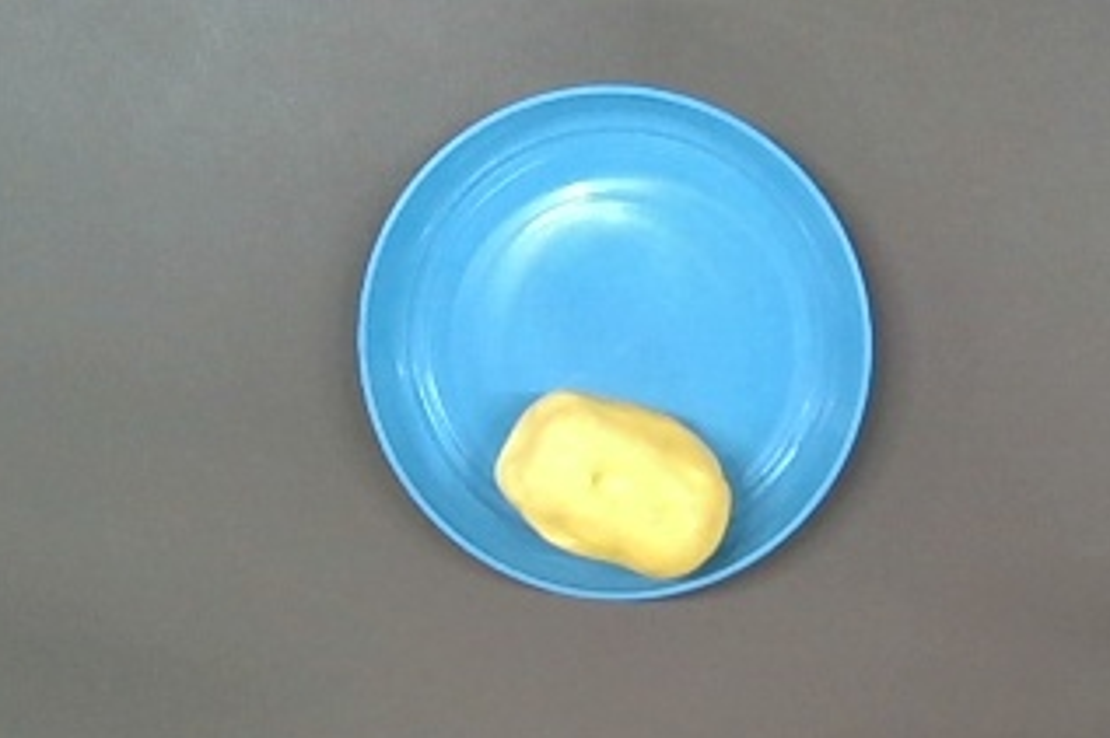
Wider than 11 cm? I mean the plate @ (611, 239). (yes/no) Yes
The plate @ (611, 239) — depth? 53.6 cm
